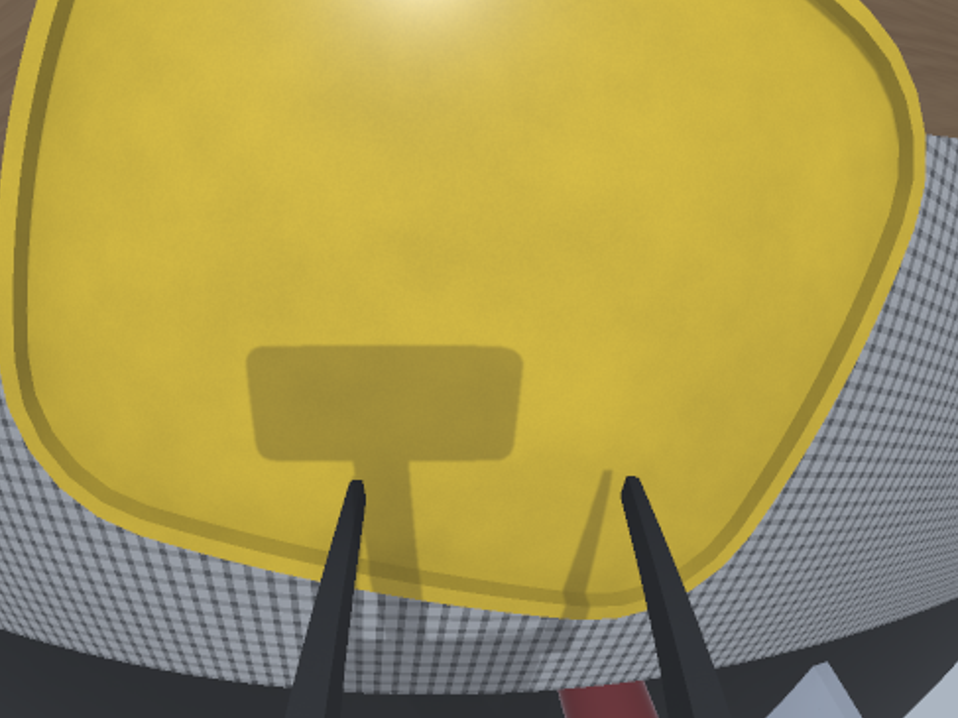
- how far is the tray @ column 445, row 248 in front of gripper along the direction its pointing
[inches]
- ~1 in
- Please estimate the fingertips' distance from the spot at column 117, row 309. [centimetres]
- ~12 cm
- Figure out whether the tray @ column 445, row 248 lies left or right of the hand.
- left
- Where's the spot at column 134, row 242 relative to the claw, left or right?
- left
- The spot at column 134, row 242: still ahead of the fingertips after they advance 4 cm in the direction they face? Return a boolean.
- false
